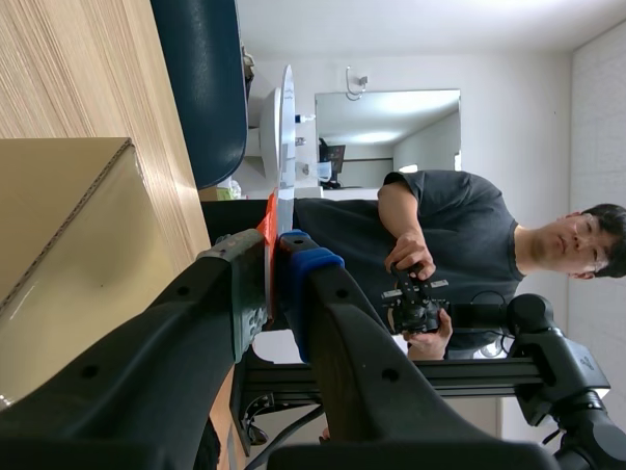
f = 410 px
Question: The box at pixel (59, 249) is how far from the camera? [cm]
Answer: 11.0 centimetres.

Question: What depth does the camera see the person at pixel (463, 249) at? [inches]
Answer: 44.9 inches.

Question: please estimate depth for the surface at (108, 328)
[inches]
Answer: 5.3 inches.

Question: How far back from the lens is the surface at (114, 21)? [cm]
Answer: 35.0 centimetres.

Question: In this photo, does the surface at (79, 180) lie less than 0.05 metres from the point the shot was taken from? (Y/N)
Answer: N.

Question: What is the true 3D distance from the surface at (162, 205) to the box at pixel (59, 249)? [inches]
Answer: 14.1 inches.

